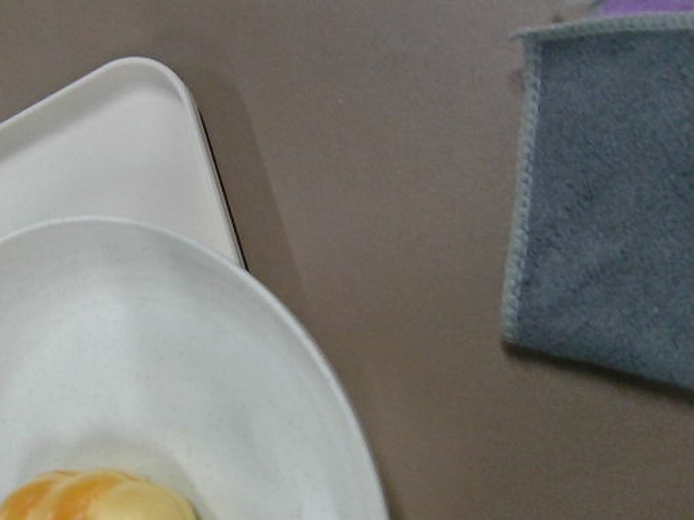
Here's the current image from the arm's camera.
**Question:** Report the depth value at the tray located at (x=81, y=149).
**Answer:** roughly 28.8 cm

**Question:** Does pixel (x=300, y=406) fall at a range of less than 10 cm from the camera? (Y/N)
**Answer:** N

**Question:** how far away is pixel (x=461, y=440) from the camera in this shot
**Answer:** roughly 22.3 cm

